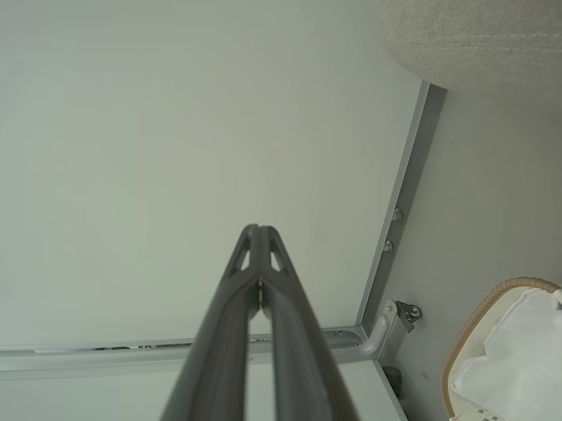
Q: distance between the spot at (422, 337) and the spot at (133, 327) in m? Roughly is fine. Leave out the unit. 0.79
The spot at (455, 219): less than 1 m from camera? yes
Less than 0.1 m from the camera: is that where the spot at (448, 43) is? no
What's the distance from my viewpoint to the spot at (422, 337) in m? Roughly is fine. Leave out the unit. 0.75
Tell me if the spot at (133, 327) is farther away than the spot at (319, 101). yes
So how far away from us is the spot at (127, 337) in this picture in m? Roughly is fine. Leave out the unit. 0.82
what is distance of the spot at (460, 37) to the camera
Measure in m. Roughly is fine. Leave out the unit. 0.21
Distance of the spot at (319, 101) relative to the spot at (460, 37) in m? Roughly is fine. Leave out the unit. 0.41
